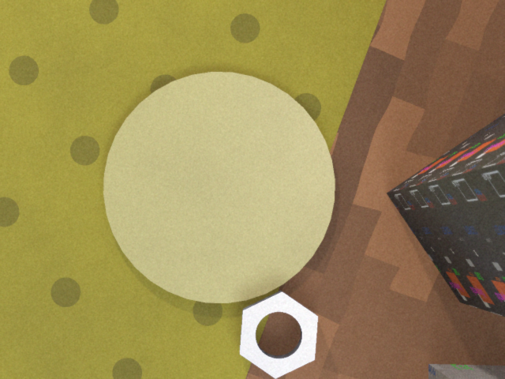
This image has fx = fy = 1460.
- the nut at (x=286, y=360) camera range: 24.6 in.
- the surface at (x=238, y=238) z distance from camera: 25.1 in.
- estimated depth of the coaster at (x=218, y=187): 25.2 in.
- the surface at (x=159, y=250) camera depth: 25.1 in.
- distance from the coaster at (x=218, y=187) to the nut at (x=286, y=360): 3.2 in.
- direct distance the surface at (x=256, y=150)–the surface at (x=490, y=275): 6.5 in.
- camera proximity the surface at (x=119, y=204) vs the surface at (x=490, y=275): The surface at (x=490, y=275).
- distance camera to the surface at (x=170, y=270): 25.1 in.
